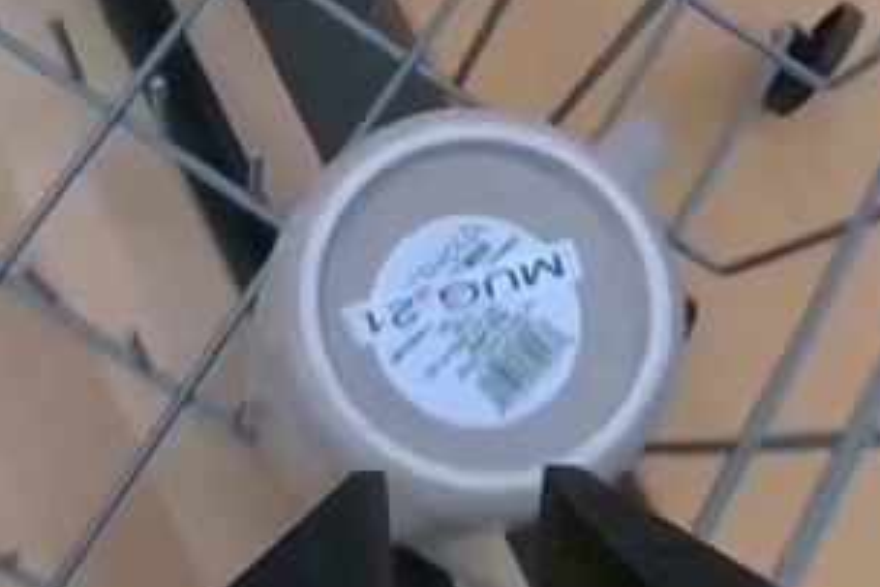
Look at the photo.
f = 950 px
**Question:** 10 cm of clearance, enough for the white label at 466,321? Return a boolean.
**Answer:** true

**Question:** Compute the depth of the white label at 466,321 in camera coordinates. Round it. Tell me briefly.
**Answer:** Roughly 19 cm from the viewpoint.

